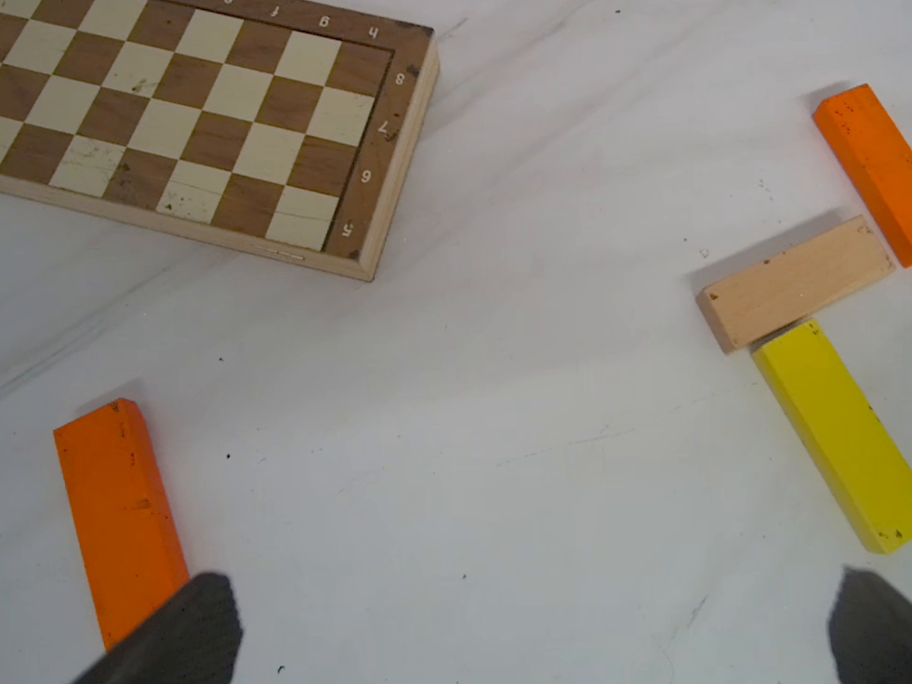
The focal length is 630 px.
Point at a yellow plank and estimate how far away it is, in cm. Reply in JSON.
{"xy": [871, 478], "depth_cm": 25.9}
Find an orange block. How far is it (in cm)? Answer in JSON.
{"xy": [908, 207], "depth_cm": 30.3}
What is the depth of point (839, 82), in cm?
34.4
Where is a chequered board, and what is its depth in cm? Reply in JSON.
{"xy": [114, 95], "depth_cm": 29.5}
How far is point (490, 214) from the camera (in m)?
0.312
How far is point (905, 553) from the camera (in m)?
0.263
